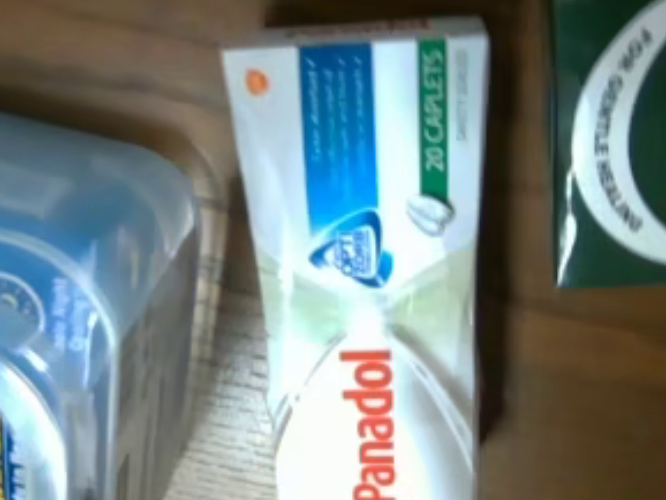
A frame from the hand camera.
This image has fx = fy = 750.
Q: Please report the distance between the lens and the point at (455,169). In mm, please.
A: 150
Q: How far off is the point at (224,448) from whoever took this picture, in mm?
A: 223
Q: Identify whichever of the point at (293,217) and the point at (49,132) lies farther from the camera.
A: point at (49,132)
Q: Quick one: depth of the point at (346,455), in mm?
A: 182
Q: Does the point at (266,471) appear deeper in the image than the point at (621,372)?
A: Yes.
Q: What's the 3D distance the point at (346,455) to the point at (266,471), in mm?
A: 52
